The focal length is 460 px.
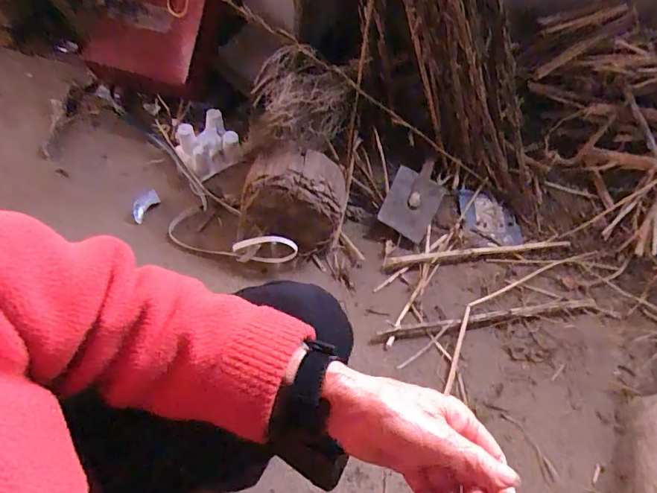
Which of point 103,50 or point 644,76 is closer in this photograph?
point 644,76

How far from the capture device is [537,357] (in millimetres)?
824

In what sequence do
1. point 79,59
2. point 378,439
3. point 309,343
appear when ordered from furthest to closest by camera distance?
point 79,59 → point 309,343 → point 378,439

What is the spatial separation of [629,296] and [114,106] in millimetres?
1181

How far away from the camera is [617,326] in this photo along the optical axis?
2.755ft

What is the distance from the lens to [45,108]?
107.9 centimetres

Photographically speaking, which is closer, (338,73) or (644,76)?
(338,73)

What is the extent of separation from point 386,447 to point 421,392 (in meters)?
0.043

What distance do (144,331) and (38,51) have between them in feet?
3.807

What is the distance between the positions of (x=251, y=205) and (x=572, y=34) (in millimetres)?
852

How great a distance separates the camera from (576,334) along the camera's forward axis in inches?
33.07

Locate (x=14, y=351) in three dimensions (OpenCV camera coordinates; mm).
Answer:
(-184, 62, 268)

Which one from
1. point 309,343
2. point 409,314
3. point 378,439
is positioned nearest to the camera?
point 378,439

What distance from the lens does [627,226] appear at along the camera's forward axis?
0.926 m

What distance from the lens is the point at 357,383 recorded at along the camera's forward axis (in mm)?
315

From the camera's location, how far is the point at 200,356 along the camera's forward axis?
0.329m

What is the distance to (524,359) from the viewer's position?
0.819m

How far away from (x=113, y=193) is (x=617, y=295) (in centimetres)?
105.1

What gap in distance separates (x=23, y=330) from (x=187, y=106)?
0.854 meters

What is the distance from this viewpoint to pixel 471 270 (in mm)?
907

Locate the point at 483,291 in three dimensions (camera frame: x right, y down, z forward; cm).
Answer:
(30.5, 8.9, 90.2)

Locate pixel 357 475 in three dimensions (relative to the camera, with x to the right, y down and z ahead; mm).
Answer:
(46, 361, 722)

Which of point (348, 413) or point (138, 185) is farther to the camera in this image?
point (138, 185)
